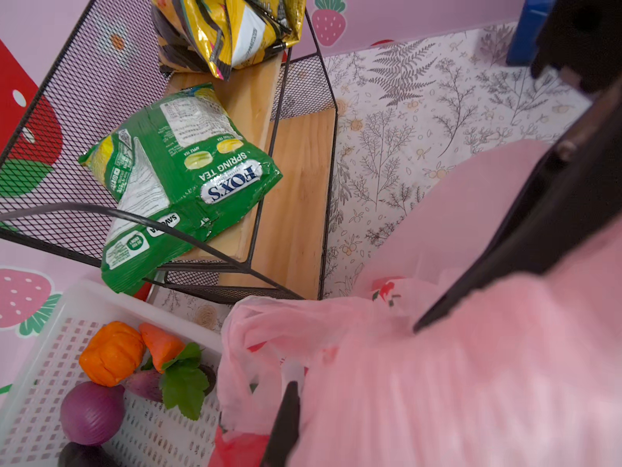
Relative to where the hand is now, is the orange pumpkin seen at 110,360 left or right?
Left
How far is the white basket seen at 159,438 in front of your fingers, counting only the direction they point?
~13.4 cm
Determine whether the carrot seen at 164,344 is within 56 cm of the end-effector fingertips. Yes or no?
Yes
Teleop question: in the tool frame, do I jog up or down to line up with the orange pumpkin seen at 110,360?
Down
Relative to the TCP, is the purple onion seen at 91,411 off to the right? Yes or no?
No
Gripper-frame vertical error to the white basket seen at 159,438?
26.5 cm down
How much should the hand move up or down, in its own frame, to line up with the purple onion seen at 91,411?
22.2 cm down
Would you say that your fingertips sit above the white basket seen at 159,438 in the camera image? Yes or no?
Yes
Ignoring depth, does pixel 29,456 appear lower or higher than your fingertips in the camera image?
Lower
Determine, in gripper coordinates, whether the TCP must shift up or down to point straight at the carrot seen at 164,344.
Down
